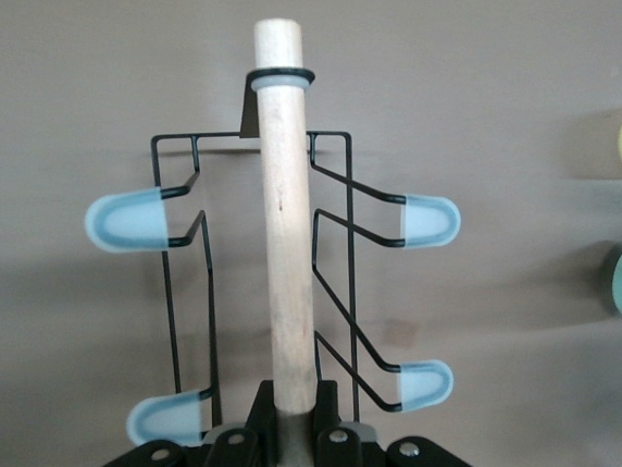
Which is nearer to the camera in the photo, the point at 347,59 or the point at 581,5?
the point at 347,59

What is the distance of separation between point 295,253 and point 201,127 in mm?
234

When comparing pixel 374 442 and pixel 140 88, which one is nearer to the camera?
pixel 374 442

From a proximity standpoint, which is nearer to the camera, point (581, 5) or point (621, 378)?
point (581, 5)

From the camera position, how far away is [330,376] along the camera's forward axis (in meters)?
0.358

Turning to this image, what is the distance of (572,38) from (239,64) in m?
0.314

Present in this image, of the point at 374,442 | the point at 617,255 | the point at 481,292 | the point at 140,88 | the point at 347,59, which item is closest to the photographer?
the point at 374,442

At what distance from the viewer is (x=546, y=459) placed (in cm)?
41.3

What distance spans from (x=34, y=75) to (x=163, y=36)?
0.312ft

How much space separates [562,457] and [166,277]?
1.411ft

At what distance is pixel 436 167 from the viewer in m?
0.373

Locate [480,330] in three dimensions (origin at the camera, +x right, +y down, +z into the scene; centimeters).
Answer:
(16.0, 9.2, 39.0)

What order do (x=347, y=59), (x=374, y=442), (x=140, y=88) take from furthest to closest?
(x=347, y=59) → (x=140, y=88) → (x=374, y=442)

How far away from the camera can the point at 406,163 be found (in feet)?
1.204

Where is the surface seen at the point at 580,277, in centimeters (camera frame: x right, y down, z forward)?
(27.1, 4.4, 41.0)

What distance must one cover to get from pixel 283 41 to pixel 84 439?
34.0 cm

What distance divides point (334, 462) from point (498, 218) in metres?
0.341

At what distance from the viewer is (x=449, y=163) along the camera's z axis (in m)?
0.375

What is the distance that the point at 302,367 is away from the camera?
5.29 inches

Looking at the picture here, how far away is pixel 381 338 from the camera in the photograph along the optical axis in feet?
1.216

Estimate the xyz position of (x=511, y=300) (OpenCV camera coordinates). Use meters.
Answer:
(0.193, 0.065, 0.396)

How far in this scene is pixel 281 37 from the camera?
4.90 inches

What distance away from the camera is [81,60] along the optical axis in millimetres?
315
